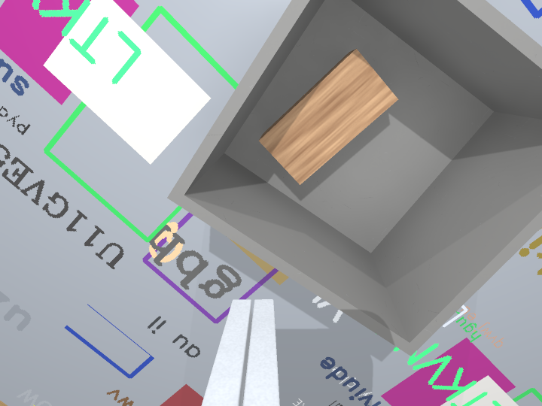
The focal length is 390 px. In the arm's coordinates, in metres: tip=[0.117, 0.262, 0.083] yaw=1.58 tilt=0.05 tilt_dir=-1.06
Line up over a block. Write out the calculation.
Block: pixel (328, 116)
Going straight down, the gripper lands at: (273, 203)
Error right in the picture ~ 0.031 m
Error up in the picture ~ 0.056 m
Picture right, in the arm's axes = (cos(yaw), sin(yaw)) = (cos(1.58), sin(1.58)) = (-0.009, 1.000)
Picture up, in the arm's axes = (-sin(yaw), cos(yaw)) = (-1.000, -0.009)
Move = error right * picture right + error up * picture up = 0.031 * (-0.009, 1.000) + 0.056 * (-1.000, -0.009) = (-0.056, 0.030) m
Goal = tip + move = (0.117, 0.262) + (-0.056, 0.030) = (0.061, 0.292) m
Length of the move = sqrt((-0.056)**2 + 0.030**2) = 0.064 m
Lined up before moving (within 0.02 m)? 0.064 >= 0.02, so no
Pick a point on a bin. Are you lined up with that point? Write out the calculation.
Bin: pixel (400, 176)
Going straight down, the gripper lands at: (273, 203)
Error right in the picture ~ 0.076 m
Error up in the picture ~ 0.018 m
Picture right, in the arm's axes = (cos(yaw), sin(yaw)) = (cos(1.58), sin(1.58)) = (-0.009, 1.000)
Picture up, in the arm's axes = (-sin(yaw), cos(yaw)) = (-1.000, -0.009)
Move = error right * picture right + error up * picture up = 0.076 * (-0.009, 1.000) + 0.018 * (-1.000, -0.009) = (-0.019, 0.076) m
Goal = tip + move = (0.117, 0.262) + (-0.019, 0.076) = (0.098, 0.338) m
Length of the move = sqrt((-0.019)**2 + 0.076**2) = 0.078 m
Lined up (within 0.02 m)? 0.078 >= 0.02, so no
